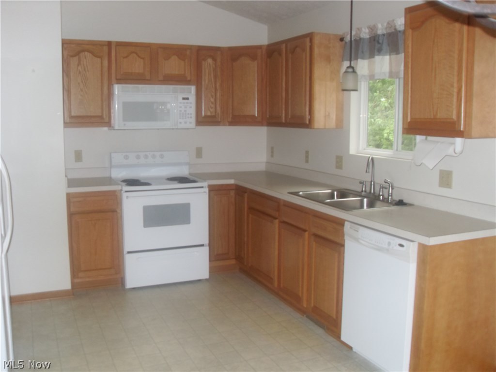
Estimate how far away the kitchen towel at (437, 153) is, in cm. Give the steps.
Endpoints: (413, 151), (462, 151)
True size ≈ 28.4 cm
Size in pixels = 462 - 413 = 49 px
Focal length ≈ 490 px
Distance = focal length · true size / size in pixels = 490 · 28.4 / 49 = 284.0 cm
